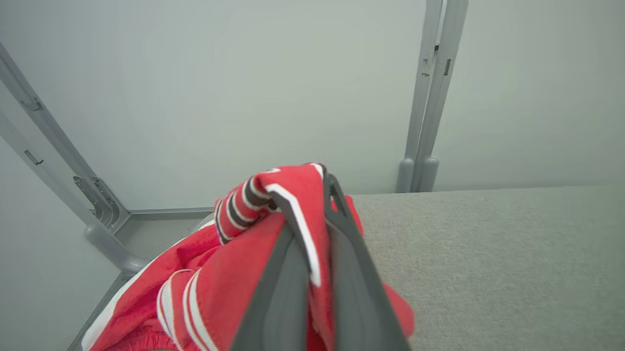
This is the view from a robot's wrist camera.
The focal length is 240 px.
- Camera distance of point (52, 309)? A rough figure will do.
- approx. 48 cm
- Camera distance of point (483, 122)? A rough figure will do.
- approx. 58 cm
- Camera distance of the slanted grey frame bar at (64, 144)? A rough figure will do.
- approx. 69 cm
- Camera distance of point (137, 320)? A rough figure will do.
- approx. 25 cm
